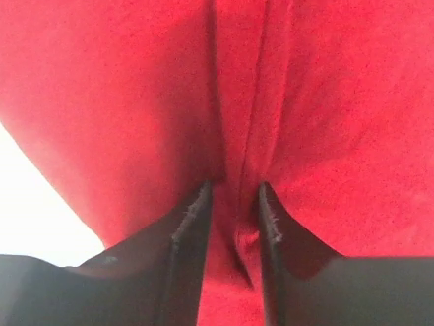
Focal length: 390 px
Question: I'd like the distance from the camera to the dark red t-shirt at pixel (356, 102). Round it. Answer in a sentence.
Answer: The dark red t-shirt at pixel (356, 102) has a depth from the camera of 5 inches.

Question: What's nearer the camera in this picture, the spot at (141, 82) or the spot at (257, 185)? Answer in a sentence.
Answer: Of the spot at (141, 82) and the spot at (257, 185), the lower depth value goes to the spot at (141, 82).

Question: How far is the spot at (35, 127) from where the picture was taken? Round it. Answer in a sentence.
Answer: The camera sees the spot at (35, 127) at a depth of 5 inches.

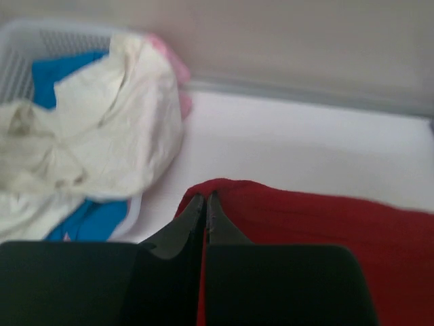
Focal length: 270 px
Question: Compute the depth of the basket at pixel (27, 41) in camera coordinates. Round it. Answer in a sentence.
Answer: The depth of the basket at pixel (27, 41) is 18 inches.

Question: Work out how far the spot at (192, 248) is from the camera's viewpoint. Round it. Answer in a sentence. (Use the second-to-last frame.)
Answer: The distance from the camera to the spot at (192, 248) is 4 inches.

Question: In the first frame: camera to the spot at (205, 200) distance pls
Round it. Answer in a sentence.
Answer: The spot at (205, 200) sits 5 inches from the camera.

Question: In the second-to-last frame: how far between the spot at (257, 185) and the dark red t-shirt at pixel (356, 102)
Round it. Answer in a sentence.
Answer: Taking depth into account, the spot at (257, 185) and the dark red t-shirt at pixel (356, 102) are 2 inches apart.

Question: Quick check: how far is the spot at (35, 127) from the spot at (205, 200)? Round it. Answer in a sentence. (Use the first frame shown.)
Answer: As the crow flies, the spot at (35, 127) to the spot at (205, 200) is 2 inches.

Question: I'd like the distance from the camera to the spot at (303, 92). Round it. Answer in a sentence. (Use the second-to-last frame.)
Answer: The spot at (303, 92) lies at roughly 5 inches from the camera.

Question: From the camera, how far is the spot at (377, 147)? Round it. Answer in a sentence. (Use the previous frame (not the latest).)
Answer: Relative to the camera, the spot at (377, 147) sits at a depth of 6 inches.

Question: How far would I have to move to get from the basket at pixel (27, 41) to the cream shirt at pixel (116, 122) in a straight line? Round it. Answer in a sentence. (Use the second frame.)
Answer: The vector from the basket at pixel (27, 41) to the cream shirt at pixel (116, 122) has a length of 8 inches.

